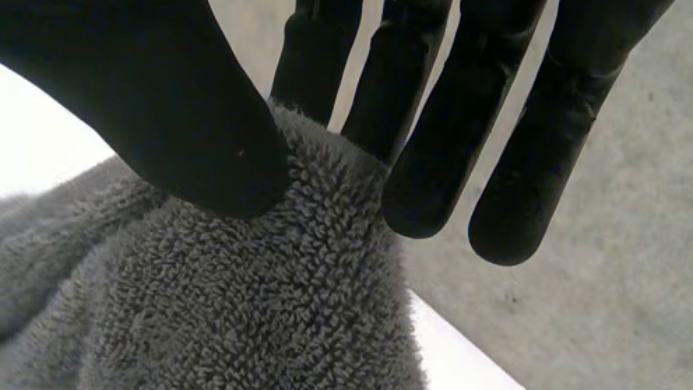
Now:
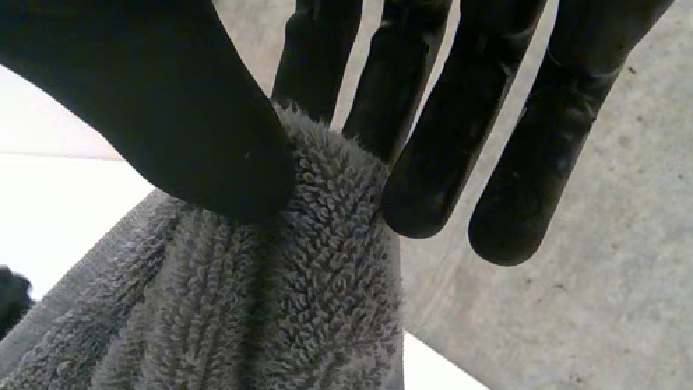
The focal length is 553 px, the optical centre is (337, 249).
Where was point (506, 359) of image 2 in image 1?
[445, 274]
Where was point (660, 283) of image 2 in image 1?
[610, 208]
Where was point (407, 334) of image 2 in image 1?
hidden
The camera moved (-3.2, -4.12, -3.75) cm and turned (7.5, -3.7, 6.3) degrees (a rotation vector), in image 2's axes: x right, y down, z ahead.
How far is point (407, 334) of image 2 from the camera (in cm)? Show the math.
Same point in image 1: hidden, so can't triangulate
Depth by eye: about 78.3 cm
